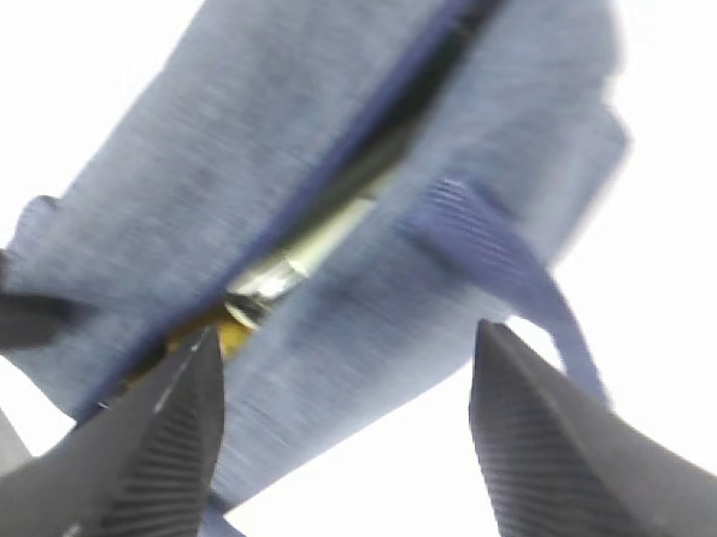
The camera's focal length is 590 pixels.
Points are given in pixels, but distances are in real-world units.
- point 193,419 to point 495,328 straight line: 0.06 meters
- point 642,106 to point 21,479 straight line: 0.30 meters
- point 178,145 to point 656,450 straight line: 0.12 meters
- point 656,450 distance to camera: 0.08 meters
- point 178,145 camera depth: 0.15 meters
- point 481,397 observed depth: 0.11 meters
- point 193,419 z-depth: 0.10 meters
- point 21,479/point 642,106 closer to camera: Point 21,479
